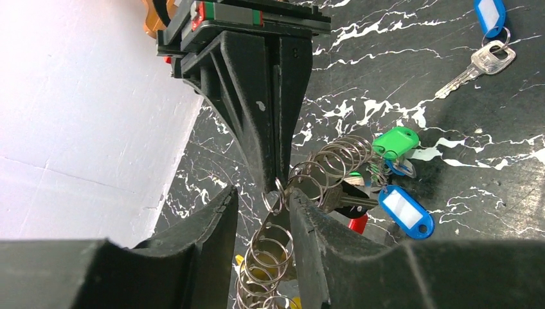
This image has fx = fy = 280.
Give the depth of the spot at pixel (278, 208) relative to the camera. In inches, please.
It's 5.8 in away.
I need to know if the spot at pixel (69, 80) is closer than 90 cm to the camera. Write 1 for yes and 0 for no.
1
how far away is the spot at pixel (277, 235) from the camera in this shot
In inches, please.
5.8 in, roughly.
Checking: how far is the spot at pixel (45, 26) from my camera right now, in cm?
49.0 cm.
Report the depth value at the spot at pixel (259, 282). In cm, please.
Somewhere near 13.8 cm.
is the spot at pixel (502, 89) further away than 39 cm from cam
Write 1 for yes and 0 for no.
0
